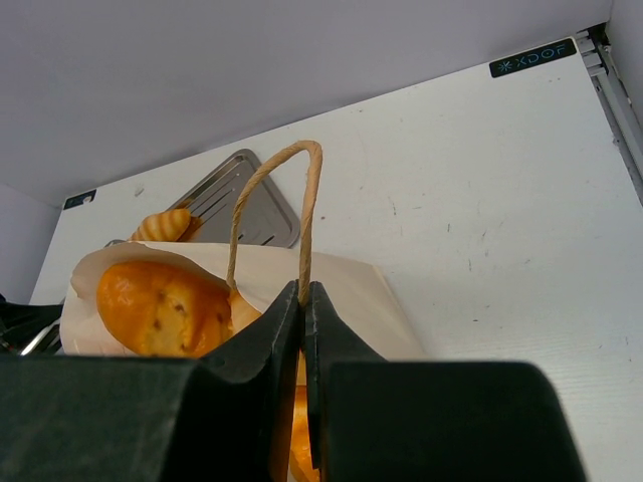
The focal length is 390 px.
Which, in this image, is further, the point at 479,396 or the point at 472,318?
the point at 472,318

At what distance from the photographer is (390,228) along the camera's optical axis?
0.553m

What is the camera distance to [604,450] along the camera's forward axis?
360 mm

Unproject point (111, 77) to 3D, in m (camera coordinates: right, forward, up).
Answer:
(-0.353, 0.652, 0.283)

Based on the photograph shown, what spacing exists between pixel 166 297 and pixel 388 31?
487 millimetres

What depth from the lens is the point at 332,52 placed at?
600 mm

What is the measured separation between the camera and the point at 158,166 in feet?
2.829

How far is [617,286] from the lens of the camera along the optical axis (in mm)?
410

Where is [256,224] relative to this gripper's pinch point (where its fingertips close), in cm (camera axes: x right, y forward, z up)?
(-10.3, 51.2, 5.4)

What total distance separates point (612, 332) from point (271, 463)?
44.8cm

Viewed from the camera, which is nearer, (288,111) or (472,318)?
(472,318)

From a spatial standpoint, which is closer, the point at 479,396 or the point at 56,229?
the point at 479,396

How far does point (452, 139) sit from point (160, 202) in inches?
22.59

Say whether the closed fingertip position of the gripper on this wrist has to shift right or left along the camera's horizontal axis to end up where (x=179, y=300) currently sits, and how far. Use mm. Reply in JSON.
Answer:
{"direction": "left", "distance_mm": 111}

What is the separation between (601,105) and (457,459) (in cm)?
61.5

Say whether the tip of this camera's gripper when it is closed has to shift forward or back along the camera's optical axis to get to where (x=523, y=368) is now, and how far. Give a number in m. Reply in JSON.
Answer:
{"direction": "back", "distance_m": 0.114}

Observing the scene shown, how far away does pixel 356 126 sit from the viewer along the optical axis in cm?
66.1

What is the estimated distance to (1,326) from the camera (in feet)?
1.850

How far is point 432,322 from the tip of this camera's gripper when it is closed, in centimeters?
36.2

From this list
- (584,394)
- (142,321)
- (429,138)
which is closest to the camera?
(142,321)

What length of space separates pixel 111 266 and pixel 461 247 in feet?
1.290

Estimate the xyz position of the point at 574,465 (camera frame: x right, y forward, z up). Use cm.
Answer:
(2.0, 3.1, -1.7)

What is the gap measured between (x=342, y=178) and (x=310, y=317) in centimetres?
53.9

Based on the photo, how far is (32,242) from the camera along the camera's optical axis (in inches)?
36.65

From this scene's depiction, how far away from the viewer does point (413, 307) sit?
0.493 metres

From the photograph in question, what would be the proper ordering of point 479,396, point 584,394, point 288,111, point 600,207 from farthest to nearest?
point 288,111 → point 600,207 → point 584,394 → point 479,396

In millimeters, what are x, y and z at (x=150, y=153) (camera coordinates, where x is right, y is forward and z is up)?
(-360, 821, 197)
